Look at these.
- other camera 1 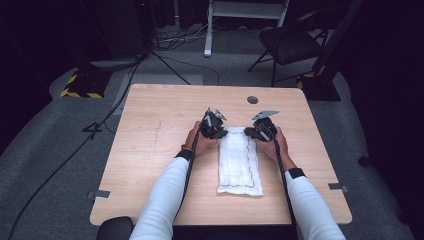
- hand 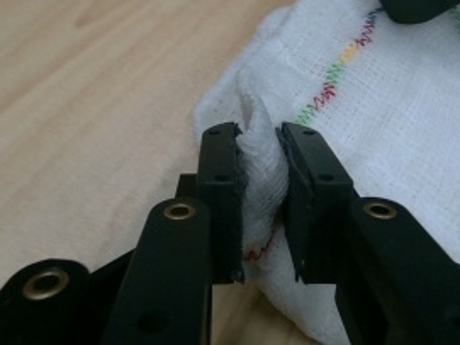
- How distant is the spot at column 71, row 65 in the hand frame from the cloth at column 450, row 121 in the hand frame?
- ~128 mm
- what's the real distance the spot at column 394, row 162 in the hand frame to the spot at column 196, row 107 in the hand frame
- ~64 mm
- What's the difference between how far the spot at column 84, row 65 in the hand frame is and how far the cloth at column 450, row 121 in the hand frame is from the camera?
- ~25 mm
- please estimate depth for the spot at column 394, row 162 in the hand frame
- ~103 mm
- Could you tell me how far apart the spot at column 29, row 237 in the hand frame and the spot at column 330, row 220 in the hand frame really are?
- ~86 mm
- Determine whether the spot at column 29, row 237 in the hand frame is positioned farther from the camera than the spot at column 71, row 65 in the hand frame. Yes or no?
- no
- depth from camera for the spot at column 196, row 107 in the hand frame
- ~123 mm
